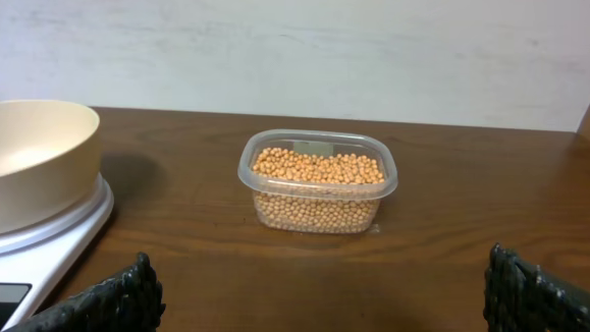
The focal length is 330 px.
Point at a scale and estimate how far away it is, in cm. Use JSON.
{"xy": [37, 251], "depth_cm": 27.7}
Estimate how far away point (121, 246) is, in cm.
31.6
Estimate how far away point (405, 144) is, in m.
0.546
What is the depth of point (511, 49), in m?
0.565
